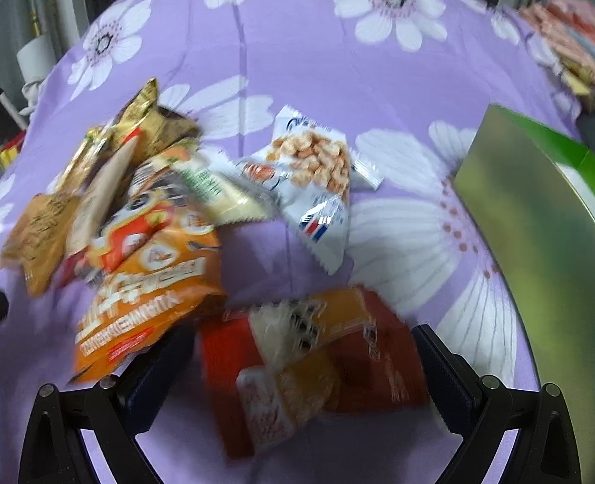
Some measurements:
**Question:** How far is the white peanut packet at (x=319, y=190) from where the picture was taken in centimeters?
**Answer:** 11.6

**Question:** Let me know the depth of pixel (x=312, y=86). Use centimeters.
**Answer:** 25.0

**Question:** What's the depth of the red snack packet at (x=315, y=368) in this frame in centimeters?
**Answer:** 8.1

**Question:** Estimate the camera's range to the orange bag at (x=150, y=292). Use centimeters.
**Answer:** 6.8

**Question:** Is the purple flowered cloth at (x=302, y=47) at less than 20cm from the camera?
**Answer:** No.

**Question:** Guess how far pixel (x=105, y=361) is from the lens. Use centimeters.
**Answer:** 6.1

